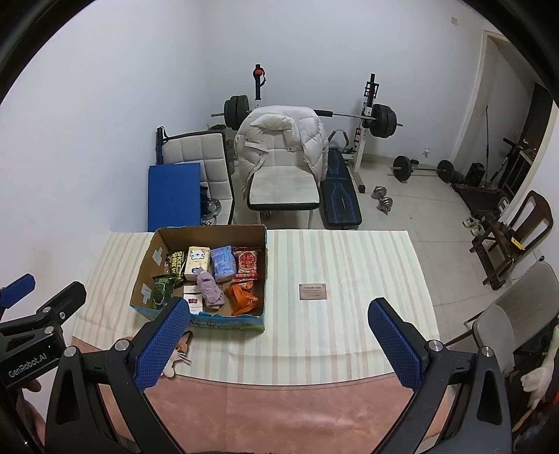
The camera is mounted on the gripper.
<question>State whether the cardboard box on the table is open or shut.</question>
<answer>The cardboard box is open.</answer>
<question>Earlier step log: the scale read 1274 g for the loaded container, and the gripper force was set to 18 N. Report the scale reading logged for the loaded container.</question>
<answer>The scale reading was 1274 g.</answer>
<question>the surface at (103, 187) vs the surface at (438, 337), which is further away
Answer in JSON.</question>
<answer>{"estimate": "surface at (103, 187)"}</answer>
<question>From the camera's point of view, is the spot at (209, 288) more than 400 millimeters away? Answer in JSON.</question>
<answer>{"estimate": true}</answer>
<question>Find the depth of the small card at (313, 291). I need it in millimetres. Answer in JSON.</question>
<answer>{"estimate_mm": 574}</answer>
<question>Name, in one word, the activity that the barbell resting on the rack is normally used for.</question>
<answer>Weightlifting</answer>
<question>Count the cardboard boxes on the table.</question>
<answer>One cardboard box</answer>
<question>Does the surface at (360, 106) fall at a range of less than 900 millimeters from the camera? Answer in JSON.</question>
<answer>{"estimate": false}</answer>
